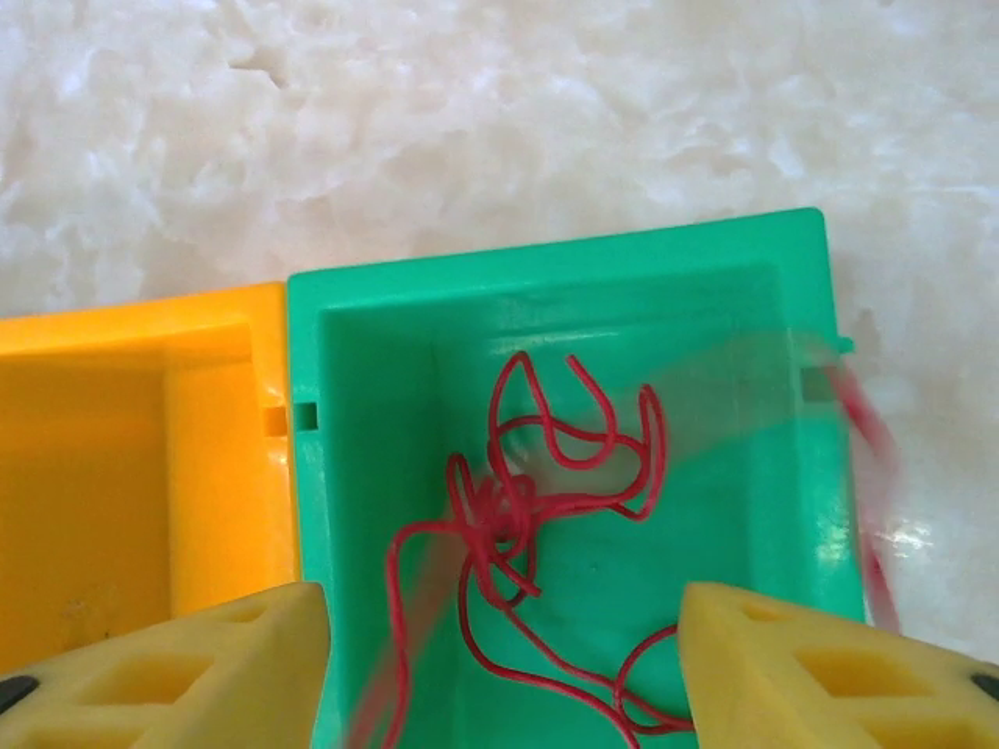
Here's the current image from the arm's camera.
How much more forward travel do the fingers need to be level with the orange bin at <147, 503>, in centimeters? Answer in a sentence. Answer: The along-axis distance from the fingertips to the orange bin at <147, 503> works out to 12.5 centimeters.
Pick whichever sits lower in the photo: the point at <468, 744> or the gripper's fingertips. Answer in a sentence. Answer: The point at <468, 744> is lower in the photo.
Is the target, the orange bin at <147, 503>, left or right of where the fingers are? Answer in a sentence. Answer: Aligning the TCP with the orange bin at <147, 503> requires a shift to the left.
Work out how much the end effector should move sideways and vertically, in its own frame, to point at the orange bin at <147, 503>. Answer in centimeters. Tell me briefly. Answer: Shift 13.7 centimeters to the left and 7.4 centimeters down.
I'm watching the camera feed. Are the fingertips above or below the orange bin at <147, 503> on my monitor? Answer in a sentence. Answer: The fingertips appear below the orange bin at <147, 503> in the 2D image.
